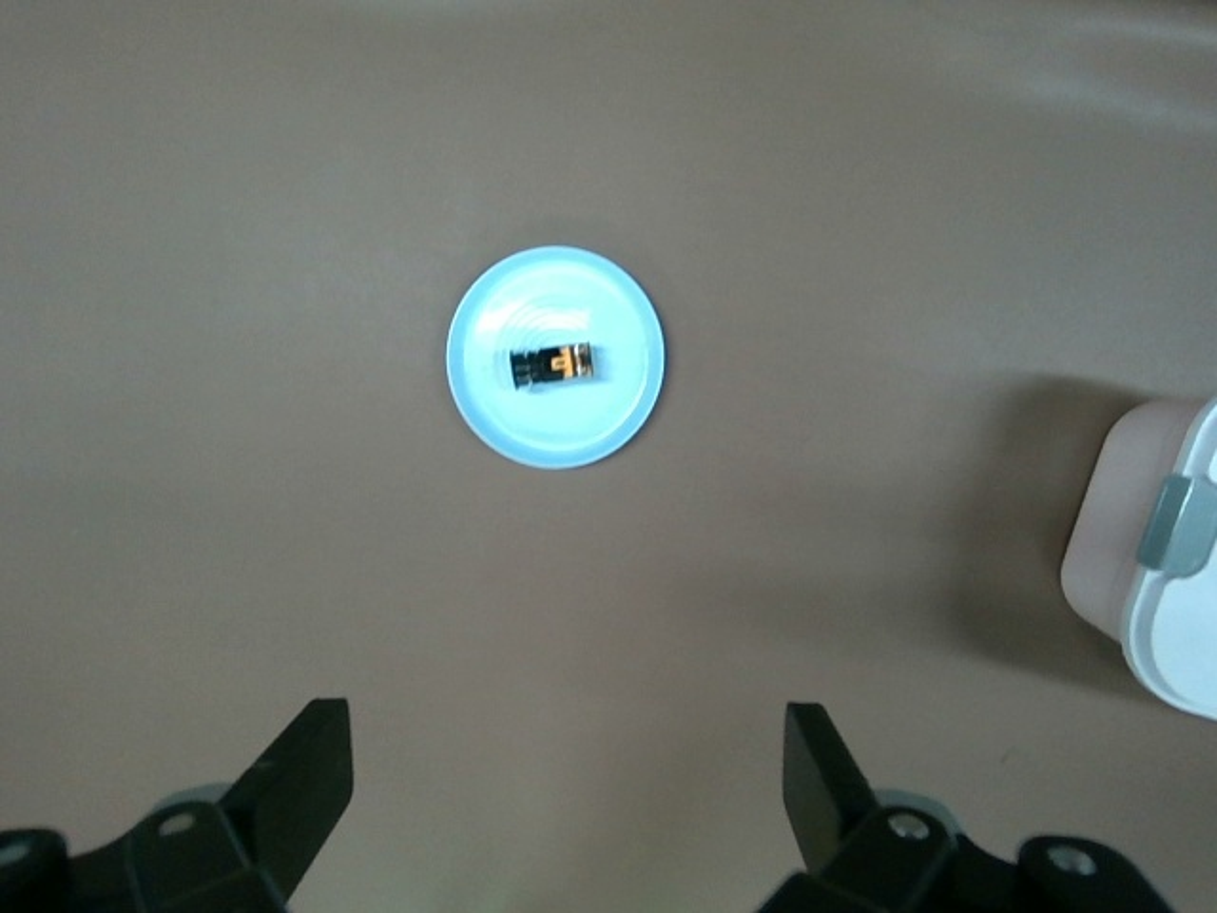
the plate located at 499,425 broader than 89 millimetres
(A) No
(B) Yes
B
How far from the camera would you say the switch located at 554,364 is?
(A) 385 millimetres
(B) 602 millimetres
B
